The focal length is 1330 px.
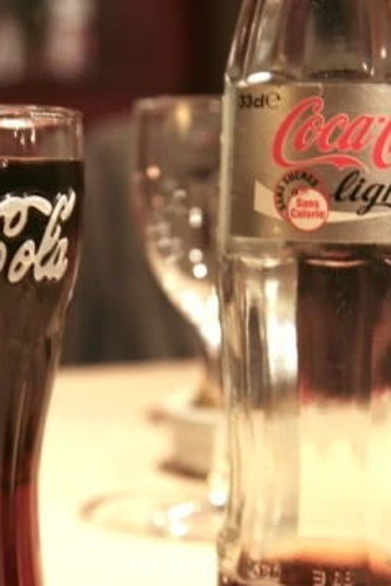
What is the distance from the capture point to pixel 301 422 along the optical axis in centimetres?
54

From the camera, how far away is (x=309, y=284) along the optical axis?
0.53 metres

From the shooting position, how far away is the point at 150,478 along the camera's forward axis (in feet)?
2.74

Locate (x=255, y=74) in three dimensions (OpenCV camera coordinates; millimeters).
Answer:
(25, -91, 556)

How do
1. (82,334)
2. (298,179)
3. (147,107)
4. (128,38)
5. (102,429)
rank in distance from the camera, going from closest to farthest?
(298,179), (147,107), (102,429), (82,334), (128,38)

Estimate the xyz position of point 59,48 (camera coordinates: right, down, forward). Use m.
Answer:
(-0.43, -0.78, 4.21)

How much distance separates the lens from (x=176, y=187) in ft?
2.57

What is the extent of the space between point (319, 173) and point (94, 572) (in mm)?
253

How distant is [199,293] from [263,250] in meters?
0.28

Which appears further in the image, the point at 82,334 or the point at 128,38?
the point at 128,38

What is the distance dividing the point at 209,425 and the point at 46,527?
0.51 feet

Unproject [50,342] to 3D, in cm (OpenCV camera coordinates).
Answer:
(-6, 2, 52)

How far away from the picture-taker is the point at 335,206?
1.60ft

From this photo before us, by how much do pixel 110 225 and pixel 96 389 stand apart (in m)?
0.81

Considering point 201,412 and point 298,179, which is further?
point 201,412

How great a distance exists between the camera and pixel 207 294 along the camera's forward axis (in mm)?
795

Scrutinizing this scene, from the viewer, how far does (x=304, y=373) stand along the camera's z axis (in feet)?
1.77

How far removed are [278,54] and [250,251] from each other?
9cm

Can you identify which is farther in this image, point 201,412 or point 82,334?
point 82,334

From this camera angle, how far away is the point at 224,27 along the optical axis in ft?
10.3

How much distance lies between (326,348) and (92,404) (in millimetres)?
566

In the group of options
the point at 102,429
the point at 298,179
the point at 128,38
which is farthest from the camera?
the point at 128,38

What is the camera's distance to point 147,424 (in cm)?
100
